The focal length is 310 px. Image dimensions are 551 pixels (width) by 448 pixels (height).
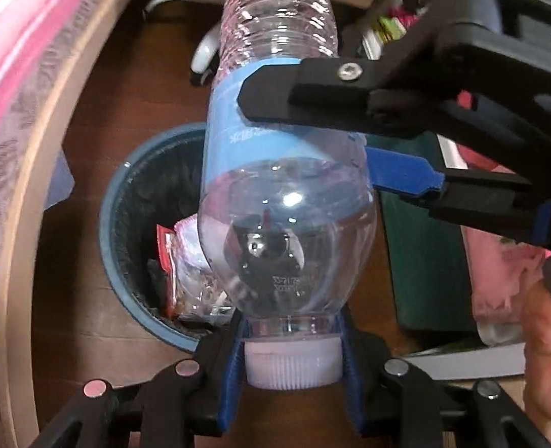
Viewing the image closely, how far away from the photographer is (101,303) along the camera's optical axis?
1.646 ft

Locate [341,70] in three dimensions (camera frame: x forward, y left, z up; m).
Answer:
(0.069, -0.016, 0.038)

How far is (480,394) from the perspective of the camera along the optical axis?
0.183ft

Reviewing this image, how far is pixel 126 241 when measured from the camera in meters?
0.32

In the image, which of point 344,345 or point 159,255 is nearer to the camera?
point 344,345

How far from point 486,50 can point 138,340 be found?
23.48 inches

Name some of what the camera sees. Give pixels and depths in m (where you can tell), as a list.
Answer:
- clear plastic water bottle [279,140]
- white cap [292,365]: 0.078 m

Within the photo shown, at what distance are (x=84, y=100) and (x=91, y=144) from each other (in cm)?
14.5

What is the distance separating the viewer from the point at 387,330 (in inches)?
26.71

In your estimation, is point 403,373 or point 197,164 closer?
point 403,373

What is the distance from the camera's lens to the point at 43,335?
435 mm

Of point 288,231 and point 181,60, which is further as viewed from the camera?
point 181,60

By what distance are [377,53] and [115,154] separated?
2.187 ft

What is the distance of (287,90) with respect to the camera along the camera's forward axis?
8.1 cm

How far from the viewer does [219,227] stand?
0.09 meters

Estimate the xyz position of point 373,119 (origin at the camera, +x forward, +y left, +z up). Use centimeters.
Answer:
(7.1, -2.4, 2.6)

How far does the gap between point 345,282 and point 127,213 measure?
0.30m

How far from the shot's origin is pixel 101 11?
1.454 ft
